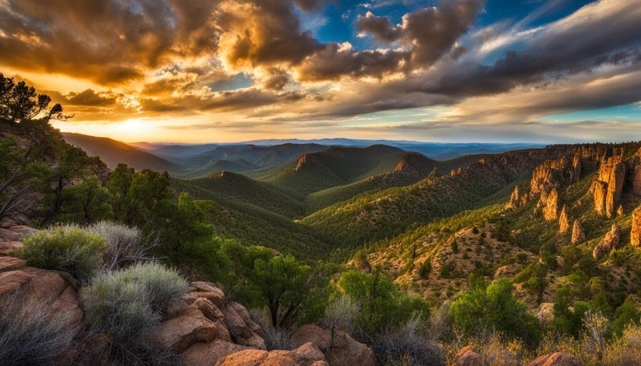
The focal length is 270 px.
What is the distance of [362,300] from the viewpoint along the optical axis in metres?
18.2

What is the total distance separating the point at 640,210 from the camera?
56625 millimetres

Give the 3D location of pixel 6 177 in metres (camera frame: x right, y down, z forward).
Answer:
(-21.76, -0.39, 18.64)

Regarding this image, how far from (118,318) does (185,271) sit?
12.6m

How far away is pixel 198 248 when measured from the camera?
19938mm

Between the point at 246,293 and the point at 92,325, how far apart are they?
9.34 metres

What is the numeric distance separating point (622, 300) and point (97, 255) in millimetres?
58461

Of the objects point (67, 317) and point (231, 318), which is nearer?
point (67, 317)

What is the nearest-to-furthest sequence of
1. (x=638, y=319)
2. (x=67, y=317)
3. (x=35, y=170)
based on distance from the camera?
1. (x=67, y=317)
2. (x=35, y=170)
3. (x=638, y=319)

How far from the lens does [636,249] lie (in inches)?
2031

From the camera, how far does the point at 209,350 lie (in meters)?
9.08

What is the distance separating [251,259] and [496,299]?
20628mm

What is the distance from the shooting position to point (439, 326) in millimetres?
22625

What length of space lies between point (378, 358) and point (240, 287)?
31.0 feet

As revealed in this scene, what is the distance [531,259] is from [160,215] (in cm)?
6627

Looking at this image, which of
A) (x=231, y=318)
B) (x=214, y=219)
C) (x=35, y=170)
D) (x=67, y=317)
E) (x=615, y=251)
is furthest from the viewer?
(x=214, y=219)

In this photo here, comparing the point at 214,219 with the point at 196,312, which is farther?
the point at 214,219

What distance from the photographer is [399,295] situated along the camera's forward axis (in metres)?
22.4

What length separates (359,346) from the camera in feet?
41.3

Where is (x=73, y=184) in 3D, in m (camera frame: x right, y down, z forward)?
(-22.88, 0.12, 24.92)

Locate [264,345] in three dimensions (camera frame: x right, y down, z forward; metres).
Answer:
(-2.33, 6.78, 11.20)

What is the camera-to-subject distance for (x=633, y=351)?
10.5m

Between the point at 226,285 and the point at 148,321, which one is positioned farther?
the point at 226,285
